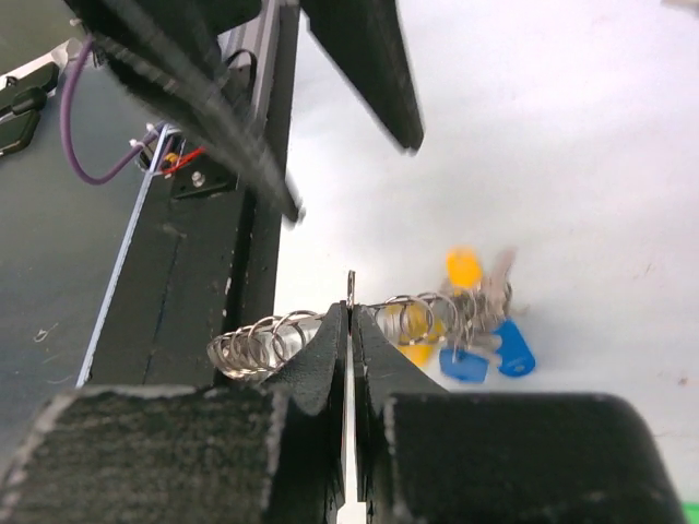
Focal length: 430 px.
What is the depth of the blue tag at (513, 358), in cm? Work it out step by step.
Physical size ≈ 3.0 cm
Endpoints: (498, 329), (522, 374)
Apparent size = √((522 - 498)² + (374 - 329)²) = 51 px
Depth = focal length × physical size / apparent size = 430 × 3.0 / 51 = 25.3 cm
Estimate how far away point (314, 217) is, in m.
0.368
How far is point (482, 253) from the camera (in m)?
0.302
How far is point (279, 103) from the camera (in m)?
0.477
